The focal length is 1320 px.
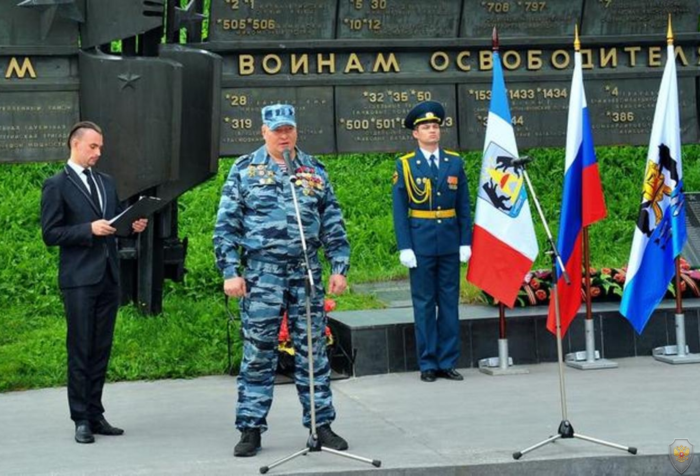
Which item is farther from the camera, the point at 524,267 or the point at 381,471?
the point at 524,267

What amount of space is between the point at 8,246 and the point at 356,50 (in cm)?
530

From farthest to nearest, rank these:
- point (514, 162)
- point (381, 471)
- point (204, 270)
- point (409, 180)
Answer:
point (204, 270), point (409, 180), point (514, 162), point (381, 471)

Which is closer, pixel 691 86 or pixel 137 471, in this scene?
pixel 137 471

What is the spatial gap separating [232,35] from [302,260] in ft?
11.6

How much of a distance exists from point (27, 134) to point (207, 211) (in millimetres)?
5517

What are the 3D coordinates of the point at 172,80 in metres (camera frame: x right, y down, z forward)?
(-1.27, -1.13, 9.45)

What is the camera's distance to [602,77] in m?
10.4

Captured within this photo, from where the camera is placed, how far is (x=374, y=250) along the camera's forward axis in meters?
14.2

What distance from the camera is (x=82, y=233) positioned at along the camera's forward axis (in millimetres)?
7215

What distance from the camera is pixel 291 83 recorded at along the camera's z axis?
390 inches

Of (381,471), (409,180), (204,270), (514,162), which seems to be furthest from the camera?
(204,270)

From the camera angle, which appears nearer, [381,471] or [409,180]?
[381,471]

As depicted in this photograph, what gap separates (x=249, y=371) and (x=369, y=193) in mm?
8832

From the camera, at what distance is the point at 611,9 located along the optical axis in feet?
34.3

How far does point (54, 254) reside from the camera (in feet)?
44.7

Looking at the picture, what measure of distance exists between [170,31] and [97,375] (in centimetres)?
350

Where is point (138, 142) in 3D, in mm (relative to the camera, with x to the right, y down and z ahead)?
(-1531, -692, 9539)

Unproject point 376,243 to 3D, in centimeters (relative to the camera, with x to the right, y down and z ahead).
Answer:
(29, 6, 1435)

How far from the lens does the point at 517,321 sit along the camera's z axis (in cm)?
975

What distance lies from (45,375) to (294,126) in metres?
3.56

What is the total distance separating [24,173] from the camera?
15.4 m

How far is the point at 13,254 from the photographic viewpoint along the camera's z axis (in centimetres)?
1347
